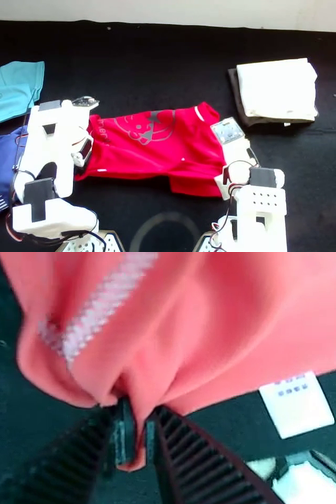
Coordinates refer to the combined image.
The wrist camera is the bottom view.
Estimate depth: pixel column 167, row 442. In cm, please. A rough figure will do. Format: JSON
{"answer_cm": 11}
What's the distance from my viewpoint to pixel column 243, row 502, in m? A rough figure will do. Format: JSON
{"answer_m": 0.09}
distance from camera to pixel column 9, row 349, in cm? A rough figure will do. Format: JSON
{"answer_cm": 14}
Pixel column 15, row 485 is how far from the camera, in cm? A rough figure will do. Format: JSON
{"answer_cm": 9}
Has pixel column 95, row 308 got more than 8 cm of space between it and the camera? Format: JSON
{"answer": true}
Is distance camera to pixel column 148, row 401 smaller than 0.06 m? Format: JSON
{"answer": false}
